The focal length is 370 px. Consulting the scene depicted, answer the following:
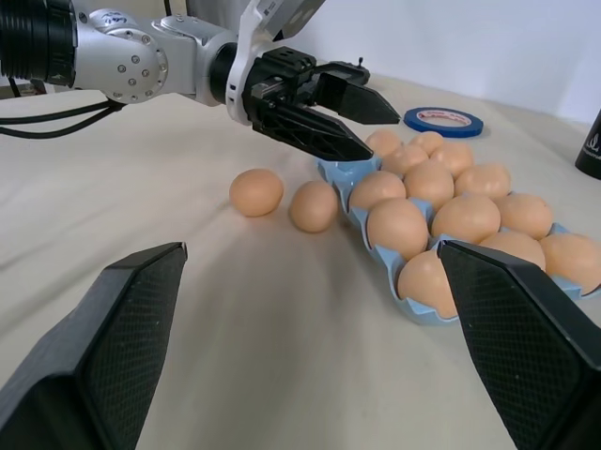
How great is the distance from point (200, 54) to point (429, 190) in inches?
8.02

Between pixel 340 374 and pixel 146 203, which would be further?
pixel 146 203

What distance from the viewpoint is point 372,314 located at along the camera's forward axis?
0.790 ft

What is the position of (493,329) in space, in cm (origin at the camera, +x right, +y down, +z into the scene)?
(4.2, 2.2, 7.7)

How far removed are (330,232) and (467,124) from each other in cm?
36.8

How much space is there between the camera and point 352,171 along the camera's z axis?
0.35 m

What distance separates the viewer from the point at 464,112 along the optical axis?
0.59m

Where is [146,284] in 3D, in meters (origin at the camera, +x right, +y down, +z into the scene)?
(-0.030, 0.013, 0.077)

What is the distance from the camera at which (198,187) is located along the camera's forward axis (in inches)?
14.73

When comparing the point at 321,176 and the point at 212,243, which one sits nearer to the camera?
the point at 212,243

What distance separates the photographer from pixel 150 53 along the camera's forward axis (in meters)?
0.25

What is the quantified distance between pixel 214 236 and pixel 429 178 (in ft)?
0.60

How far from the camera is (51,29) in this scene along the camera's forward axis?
22.5 cm

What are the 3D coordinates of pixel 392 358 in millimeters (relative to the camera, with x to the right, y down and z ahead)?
(58, 78, 212)

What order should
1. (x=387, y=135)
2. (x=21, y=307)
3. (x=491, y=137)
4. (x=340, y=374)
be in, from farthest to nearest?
(x=491, y=137) > (x=387, y=135) > (x=21, y=307) > (x=340, y=374)

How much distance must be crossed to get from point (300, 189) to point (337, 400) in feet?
0.58

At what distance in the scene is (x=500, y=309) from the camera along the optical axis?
0.245ft

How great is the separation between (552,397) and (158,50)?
28.1 centimetres

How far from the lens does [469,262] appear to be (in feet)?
0.29

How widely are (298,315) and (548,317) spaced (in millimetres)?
185

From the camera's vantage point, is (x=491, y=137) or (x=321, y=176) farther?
(x=491, y=137)

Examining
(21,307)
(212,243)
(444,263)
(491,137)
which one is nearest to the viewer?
(444,263)

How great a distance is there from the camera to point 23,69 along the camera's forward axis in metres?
0.23
